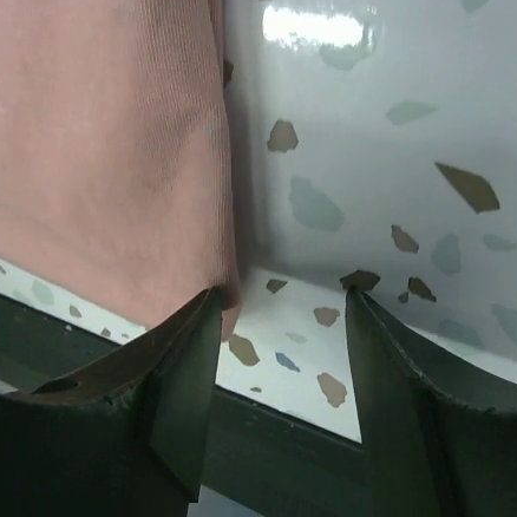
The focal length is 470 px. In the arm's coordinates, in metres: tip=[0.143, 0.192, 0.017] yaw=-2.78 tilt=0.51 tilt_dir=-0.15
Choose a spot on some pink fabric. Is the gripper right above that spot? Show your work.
Pink fabric: at (63, 124)
Spot straight below the gripper: (297, 276)
Error right in the picture ≈ -0.062 m
Error up in the picture ≈ 0.052 m
Picture right, in the arm's axes = (cos(yaw), sin(yaw)) = (cos(-2.78), sin(-2.78)) = (-0.935, -0.354)
Picture up, in the arm's axes = (-sin(yaw), cos(yaw)) = (0.354, -0.935)
Move = error right × picture right + error up × picture up = -0.062 × (-0.935, -0.354) + 0.052 × (0.354, -0.935) = (0.076, -0.027) m
Target = tip + move = (0.143, 0.192) + (0.076, -0.027) = (0.219, 0.165) m
Length of the move = √(0.076² + (-0.027)²) = 0.081 m
Lined up (within 0.02 m)? 0.081 ≥ 0.02, so no
